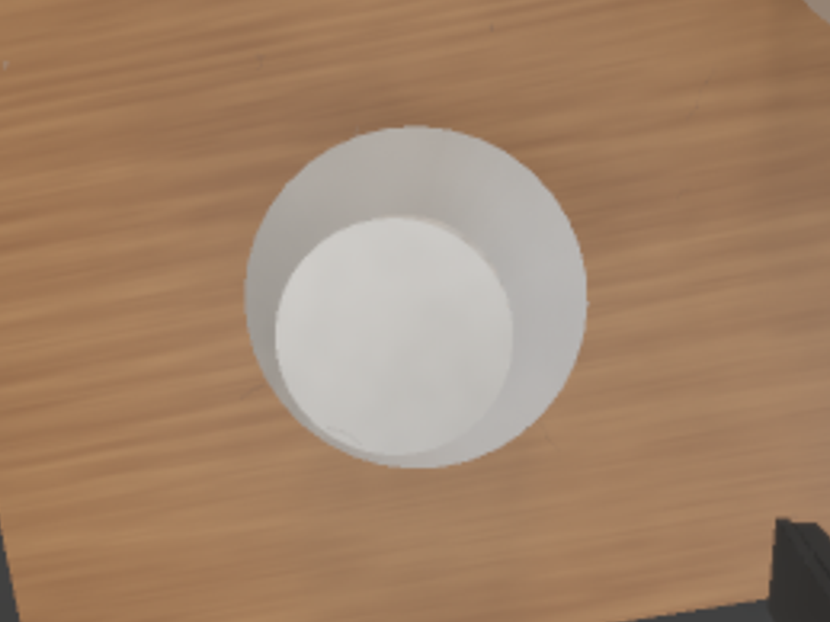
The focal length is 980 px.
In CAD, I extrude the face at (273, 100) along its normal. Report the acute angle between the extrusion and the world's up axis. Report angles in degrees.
0°.

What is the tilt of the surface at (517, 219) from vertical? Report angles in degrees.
31°.

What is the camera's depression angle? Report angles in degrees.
81°.

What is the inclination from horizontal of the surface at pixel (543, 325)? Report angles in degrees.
59°.

